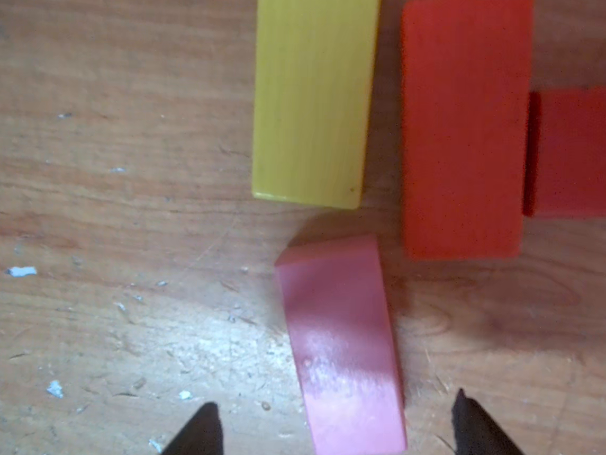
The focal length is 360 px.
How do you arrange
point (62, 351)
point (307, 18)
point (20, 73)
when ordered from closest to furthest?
point (307, 18), point (20, 73), point (62, 351)

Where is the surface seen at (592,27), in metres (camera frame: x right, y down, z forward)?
(0.078, -0.050, 0.087)

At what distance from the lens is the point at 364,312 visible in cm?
10.3

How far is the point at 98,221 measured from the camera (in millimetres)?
129

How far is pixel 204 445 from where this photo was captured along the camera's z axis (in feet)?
0.29

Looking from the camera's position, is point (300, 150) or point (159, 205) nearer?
point (300, 150)

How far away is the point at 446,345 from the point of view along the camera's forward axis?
0.380 ft

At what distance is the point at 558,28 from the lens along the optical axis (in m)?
0.09

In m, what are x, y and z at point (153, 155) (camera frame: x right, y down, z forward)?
(-0.047, -0.022, 0.120)

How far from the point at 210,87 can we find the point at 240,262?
53 mm

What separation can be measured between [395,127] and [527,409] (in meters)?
0.10

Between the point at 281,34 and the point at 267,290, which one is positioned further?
the point at 267,290

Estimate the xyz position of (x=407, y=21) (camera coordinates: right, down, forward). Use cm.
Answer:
(2.6, -4.7, 8.3)

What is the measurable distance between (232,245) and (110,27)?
0.234 feet

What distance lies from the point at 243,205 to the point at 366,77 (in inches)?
2.13

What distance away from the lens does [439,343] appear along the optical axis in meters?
0.12

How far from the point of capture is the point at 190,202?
0.398 ft

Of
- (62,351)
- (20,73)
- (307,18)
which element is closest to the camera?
(307,18)

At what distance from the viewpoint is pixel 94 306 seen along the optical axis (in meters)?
0.14

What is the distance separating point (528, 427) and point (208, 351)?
0.375 ft

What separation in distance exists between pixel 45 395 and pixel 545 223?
191 millimetres

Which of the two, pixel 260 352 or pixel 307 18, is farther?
pixel 260 352

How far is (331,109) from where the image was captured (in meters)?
0.09
